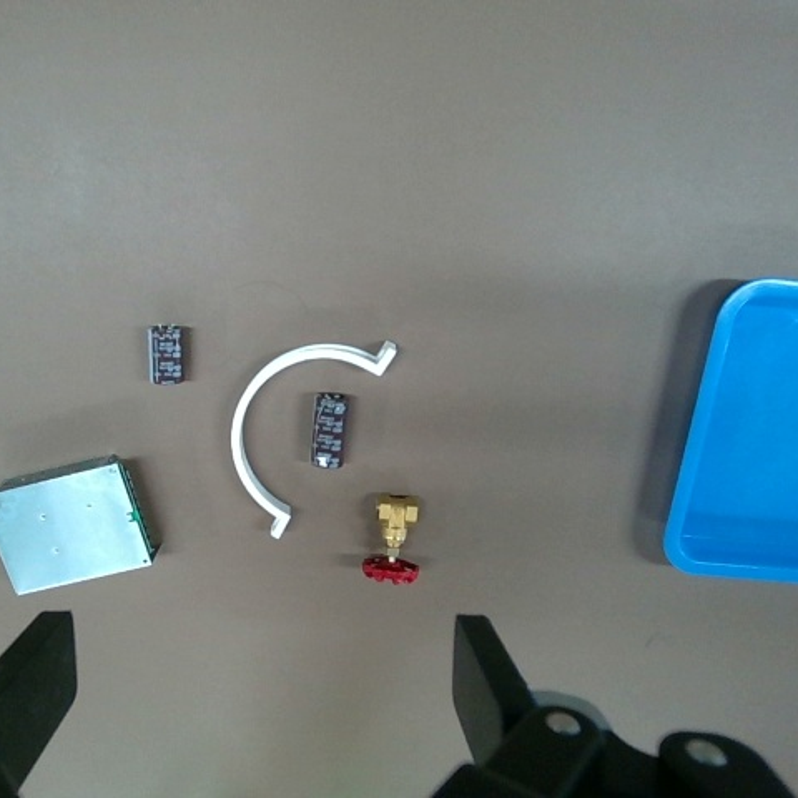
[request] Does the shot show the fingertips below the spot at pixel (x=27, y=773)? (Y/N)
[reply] N
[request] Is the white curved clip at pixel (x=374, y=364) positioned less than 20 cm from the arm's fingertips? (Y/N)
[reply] N
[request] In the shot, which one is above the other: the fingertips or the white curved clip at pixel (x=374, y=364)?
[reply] the white curved clip at pixel (x=374, y=364)
